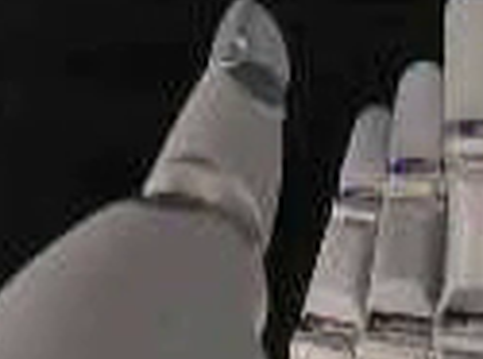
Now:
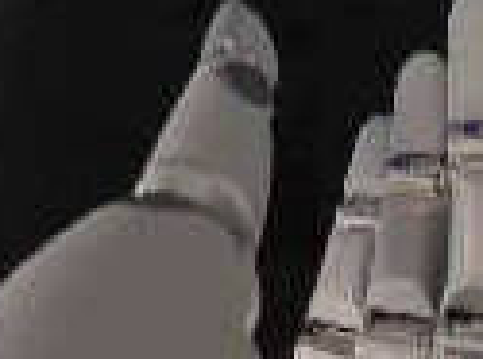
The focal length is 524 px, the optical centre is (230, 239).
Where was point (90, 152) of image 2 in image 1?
[66, 83]
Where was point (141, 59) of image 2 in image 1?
out of view
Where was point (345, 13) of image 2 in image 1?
out of view
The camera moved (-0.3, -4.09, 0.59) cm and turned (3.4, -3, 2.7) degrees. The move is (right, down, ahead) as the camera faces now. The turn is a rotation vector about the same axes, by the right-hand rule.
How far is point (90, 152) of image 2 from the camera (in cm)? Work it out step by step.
Same point in image 1: (66, 83)
Lens distortion: too large to triangulate
Depth ≈ 92.4 cm
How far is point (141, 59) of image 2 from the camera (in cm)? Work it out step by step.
Same point in image 1: out of view, so can't triangulate
Depth ≈ 95.1 cm
